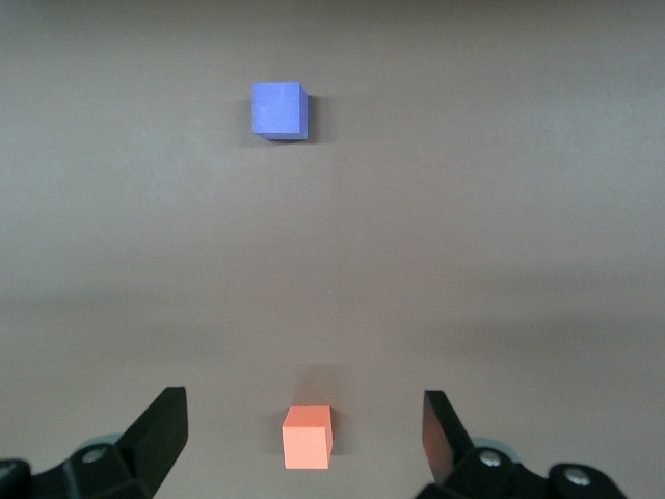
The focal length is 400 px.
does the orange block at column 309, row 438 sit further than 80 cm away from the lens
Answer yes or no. No
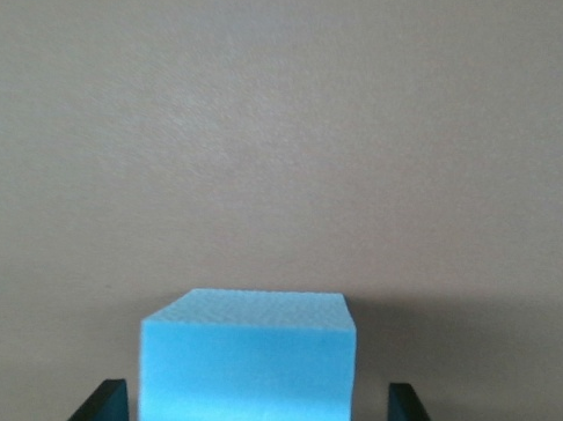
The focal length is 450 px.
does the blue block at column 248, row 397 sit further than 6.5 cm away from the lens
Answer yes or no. Yes
